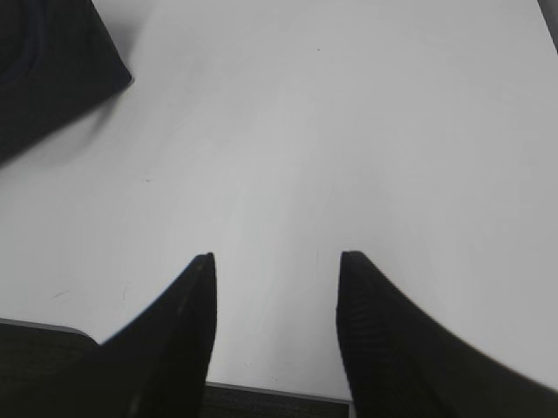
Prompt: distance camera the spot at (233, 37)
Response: 537 mm.

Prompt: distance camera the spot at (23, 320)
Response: 339 mm.

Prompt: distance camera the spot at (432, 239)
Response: 376 mm.

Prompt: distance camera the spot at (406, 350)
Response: 74 mm.

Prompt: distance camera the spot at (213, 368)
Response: 318 mm.

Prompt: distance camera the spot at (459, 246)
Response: 372 mm.

